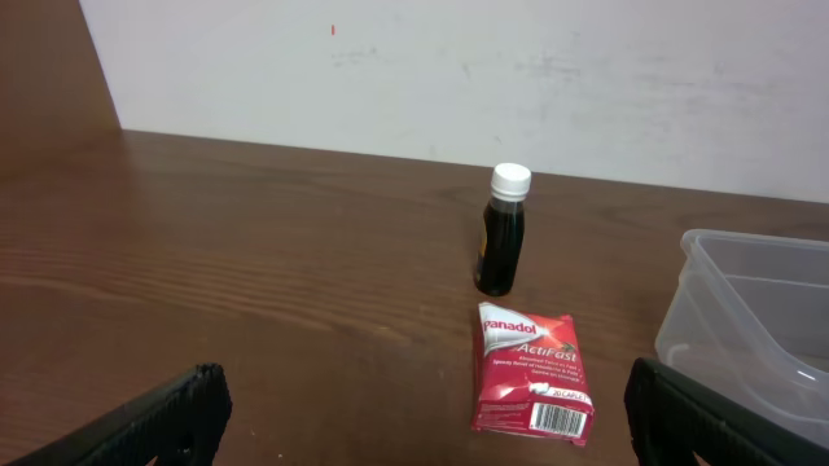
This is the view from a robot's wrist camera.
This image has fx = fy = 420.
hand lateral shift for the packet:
0.070 m to the right.
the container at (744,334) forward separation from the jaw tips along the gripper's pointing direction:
0.106 m.
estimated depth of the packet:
0.248 m.
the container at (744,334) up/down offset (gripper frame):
0.074 m down.
